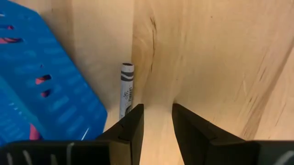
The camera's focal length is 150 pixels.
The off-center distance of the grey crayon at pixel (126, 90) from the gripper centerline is 2.4 cm to the left.
